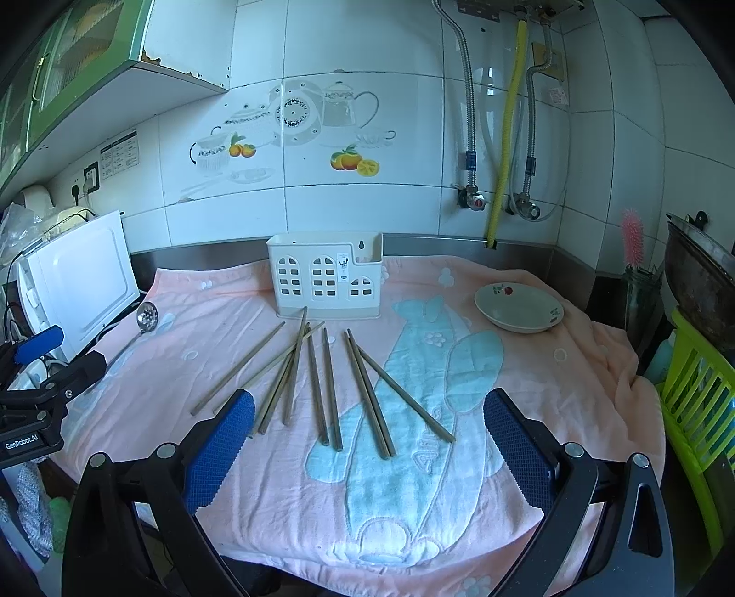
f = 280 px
* **deeper object, the slotted metal spoon located at (x=146, y=317) vs the pink towel located at (x=528, y=381):** The slotted metal spoon.
* **deeper object, the spot at pixel (x=296, y=370) vs the small ceramic dish located at (x=519, y=306):** The small ceramic dish located at (x=519, y=306).
* **deeper object, the spot at pixel (x=435, y=105) vs the spot at pixel (x=461, y=374):** The spot at pixel (x=435, y=105).
* **deeper object, the spot at pixel (x=479, y=255) vs the white utensil holder located at (x=327, y=281):** The spot at pixel (x=479, y=255).
* **deeper object, the spot at pixel (x=223, y=377) vs the spot at pixel (x=264, y=226):** The spot at pixel (x=264, y=226).
* **distance the small ceramic dish located at (x=519, y=306) to the spot at pixel (x=479, y=255):** 14.7 centimeters.
* **the spot at pixel (x=249, y=237) observed depth:** 59.1 centimeters.
* **distance from the white utensil holder located at (x=327, y=281) to the spot at pixel (x=296, y=370):** 16.2 centimeters.
